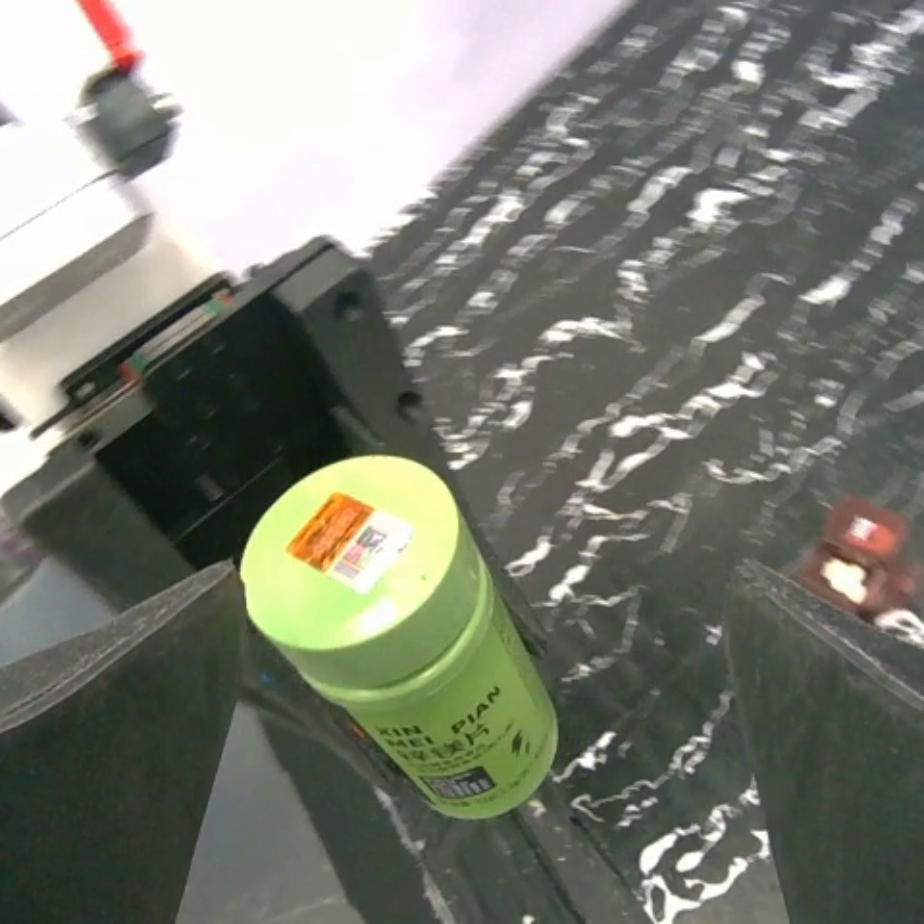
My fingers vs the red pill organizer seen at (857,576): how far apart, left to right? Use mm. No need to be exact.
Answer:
right: 208 millimeters
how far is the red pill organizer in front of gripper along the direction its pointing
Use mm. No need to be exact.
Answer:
around 170 millimeters
